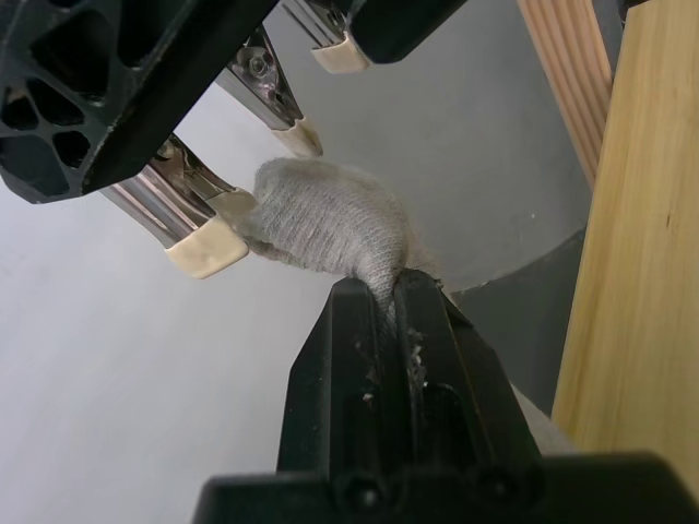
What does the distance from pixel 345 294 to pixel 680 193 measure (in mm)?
268

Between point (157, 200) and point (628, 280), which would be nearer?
point (157, 200)

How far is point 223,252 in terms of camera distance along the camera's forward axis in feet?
0.351

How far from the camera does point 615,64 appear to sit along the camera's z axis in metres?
0.385

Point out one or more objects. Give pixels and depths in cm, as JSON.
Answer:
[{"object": "grey sock", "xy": [327, 219], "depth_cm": 10.1}, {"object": "metal clip", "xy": [197, 224], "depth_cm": 10.4}]

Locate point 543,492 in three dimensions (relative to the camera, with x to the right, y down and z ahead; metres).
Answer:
(0.022, 0.027, 0.049)

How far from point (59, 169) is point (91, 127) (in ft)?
0.041

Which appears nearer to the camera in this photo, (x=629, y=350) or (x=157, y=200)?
(x=157, y=200)

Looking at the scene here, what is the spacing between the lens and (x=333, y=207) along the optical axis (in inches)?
4.00

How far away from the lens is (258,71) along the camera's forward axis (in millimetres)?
157

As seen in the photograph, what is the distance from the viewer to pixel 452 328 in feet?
0.249

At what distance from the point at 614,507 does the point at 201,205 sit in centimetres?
9.6

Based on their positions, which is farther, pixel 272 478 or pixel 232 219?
pixel 232 219

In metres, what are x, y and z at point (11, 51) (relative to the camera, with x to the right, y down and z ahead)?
(-0.050, -0.030, 0.061)

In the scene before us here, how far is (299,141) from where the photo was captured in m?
0.188

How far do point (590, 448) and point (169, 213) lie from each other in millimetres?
219

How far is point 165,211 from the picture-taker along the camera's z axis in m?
0.099

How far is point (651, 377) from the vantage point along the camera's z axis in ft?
0.700
